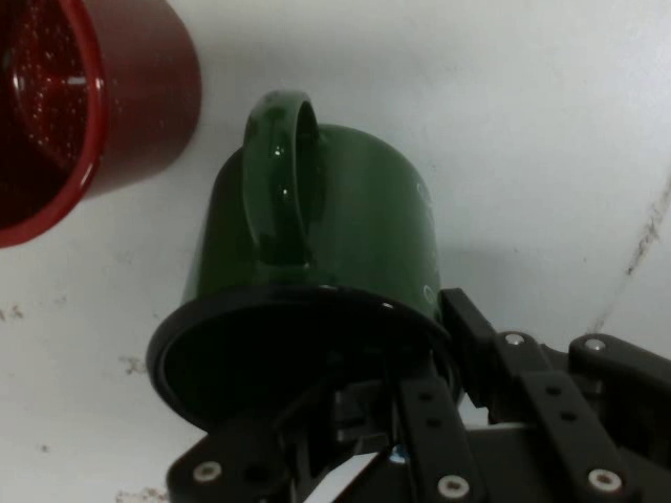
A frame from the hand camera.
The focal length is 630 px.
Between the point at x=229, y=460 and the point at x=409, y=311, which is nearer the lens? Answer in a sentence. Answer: The point at x=229, y=460 is closest.
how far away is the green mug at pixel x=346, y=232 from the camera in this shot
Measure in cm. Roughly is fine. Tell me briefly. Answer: Around 16 cm.
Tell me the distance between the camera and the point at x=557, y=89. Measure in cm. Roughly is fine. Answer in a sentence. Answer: The depth is 24 cm.
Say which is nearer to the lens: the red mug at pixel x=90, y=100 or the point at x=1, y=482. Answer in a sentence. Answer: The red mug at pixel x=90, y=100 is closer.
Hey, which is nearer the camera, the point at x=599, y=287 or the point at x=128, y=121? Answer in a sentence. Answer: The point at x=128, y=121 is nearer.
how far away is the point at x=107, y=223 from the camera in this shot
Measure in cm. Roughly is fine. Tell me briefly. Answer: Estimated at 28 cm.
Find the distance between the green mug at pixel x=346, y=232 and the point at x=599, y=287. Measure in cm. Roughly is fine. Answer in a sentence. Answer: I get 14 cm.
